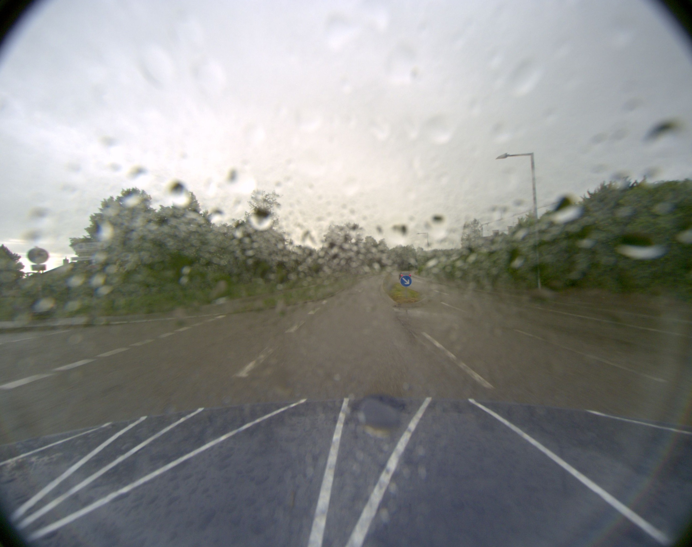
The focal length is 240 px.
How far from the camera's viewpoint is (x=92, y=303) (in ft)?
37.5

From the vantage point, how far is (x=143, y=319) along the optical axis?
950cm

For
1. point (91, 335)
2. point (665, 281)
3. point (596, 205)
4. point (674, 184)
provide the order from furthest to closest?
1. point (596, 205)
2. point (674, 184)
3. point (665, 281)
4. point (91, 335)

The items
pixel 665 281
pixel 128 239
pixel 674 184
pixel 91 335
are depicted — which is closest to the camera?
pixel 91 335

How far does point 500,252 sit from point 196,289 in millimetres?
21670

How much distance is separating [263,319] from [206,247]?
1576 cm

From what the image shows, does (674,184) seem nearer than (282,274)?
Yes

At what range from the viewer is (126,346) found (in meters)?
5.99

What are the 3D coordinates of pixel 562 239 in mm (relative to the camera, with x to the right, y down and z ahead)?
(10984, -1884, 12392)

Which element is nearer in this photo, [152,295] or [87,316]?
[87,316]

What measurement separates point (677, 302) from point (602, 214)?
202 inches

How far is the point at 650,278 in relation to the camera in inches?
343

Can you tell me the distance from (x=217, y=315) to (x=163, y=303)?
3.41 meters

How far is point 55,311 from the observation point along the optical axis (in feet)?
29.9

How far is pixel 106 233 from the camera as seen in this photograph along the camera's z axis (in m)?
24.1

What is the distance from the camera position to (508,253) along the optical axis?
58.4 ft

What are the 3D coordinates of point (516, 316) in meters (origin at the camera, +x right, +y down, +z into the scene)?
(6.08, 1.44, 8.76)

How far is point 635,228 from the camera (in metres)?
9.32

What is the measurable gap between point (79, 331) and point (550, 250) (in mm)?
20427

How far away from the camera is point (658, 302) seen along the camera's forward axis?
851cm

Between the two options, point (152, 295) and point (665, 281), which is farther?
point (152, 295)

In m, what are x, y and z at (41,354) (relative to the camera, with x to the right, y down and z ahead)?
(-6.79, 1.73, 5.40)

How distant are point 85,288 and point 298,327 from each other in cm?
1241
